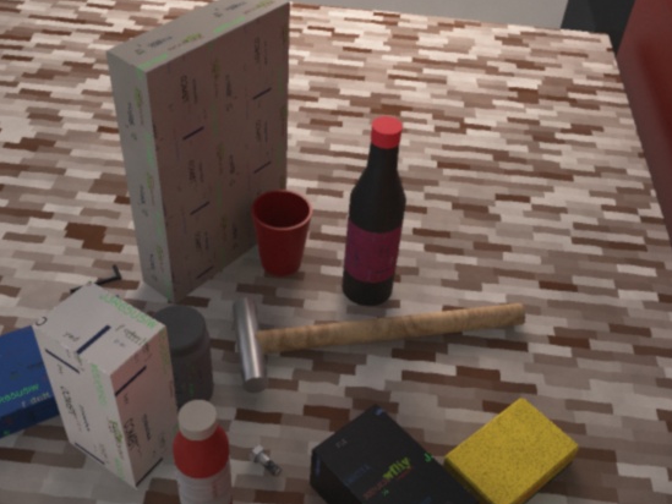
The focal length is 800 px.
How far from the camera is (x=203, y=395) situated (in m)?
0.791

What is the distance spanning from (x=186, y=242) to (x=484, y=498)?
0.403 m

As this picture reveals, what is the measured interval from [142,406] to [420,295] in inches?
14.81

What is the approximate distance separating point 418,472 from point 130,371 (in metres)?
0.262

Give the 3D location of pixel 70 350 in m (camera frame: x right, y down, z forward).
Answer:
(-0.210, 0.078, 0.634)

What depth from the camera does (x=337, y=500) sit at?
71.6 centimetres

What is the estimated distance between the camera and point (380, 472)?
0.696m

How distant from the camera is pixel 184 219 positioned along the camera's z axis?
0.841 meters

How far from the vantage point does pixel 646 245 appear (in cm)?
102.3

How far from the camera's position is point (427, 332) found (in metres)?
0.878

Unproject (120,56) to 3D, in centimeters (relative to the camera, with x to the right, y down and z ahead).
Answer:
(-19.1, -17.3, 71.2)

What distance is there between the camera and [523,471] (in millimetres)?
741

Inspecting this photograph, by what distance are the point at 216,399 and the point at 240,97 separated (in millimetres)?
309

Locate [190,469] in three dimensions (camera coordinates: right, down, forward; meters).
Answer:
(-0.118, 0.177, 0.648)

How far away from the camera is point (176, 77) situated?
729mm

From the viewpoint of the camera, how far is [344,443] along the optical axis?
715mm

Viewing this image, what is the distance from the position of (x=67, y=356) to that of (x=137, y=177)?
8.90 inches
